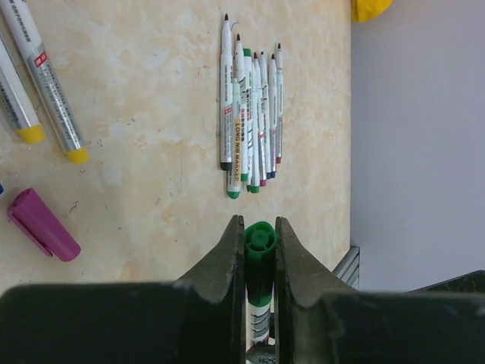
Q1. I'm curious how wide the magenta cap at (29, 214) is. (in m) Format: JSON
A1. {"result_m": 0.015}

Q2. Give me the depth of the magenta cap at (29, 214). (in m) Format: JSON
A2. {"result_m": 0.150}

